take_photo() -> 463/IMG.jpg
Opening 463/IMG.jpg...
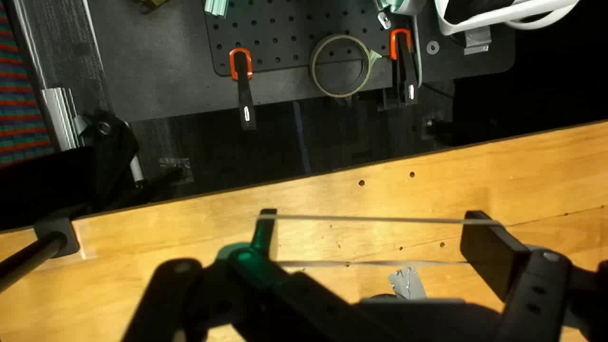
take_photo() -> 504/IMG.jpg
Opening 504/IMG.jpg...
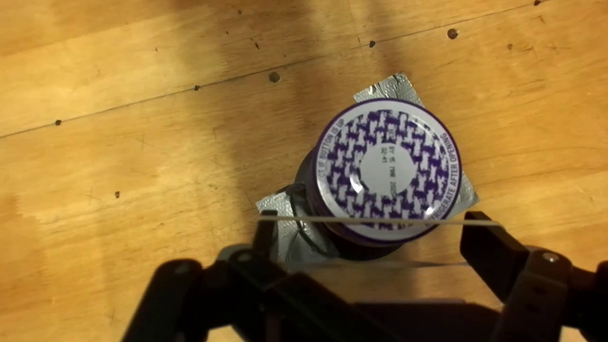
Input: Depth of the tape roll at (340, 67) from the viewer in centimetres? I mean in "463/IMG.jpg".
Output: 50.7 cm or so.
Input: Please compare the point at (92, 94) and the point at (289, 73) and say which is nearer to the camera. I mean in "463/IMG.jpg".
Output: The point at (289, 73), I think.
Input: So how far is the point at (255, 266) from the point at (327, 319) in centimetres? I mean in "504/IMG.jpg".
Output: They're about 3.6 cm apart.
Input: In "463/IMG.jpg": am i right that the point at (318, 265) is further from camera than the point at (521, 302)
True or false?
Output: True
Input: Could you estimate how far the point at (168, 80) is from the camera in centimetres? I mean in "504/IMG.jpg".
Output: Roughly 30.5 cm from the viewpoint.
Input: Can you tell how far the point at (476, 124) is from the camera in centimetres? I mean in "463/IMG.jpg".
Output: Its depth is about 136.2 cm.
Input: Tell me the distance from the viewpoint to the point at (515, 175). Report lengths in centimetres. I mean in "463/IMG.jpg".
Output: Close to 56.2 cm.
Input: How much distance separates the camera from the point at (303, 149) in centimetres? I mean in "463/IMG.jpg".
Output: Close to 151.2 cm.
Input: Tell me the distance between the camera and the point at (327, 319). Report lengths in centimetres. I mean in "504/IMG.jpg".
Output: It's 8.1 cm away.
